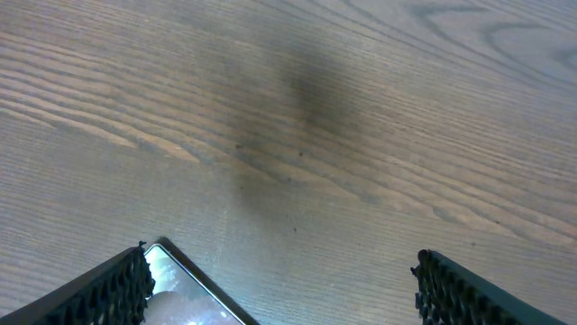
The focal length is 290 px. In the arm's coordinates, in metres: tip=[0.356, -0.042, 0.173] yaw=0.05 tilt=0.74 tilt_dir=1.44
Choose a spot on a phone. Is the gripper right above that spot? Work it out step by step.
Phone: at (189, 301)
Going straight down, the gripper lands at: (257, 251)
Offset right in the image ~ -0.056 m
Offset up in the image ~ -0.041 m
Image right, in the arm's axes = (cos(yaw), sin(yaw)) = (cos(0.05), sin(0.05)) = (0.999, 0.050)
Image up, in the arm's axes = (-sin(yaw), cos(yaw)) = (-0.050, 0.999)
Move = offset right * image right + offset up * image up = -0.056 * (0.999, 0.050) + (-0.041) * (-0.050, 0.999) = (-0.054, -0.044) m
New position = tip + move = (0.356, -0.042) + (-0.054, -0.044) = (0.302, -0.086) m
Distance to move = sqrt((-0.054)**2 + (-0.044)**2) = 0.070 m
Lined up (within 0.02 m)? 0.070 >= 0.02, so no
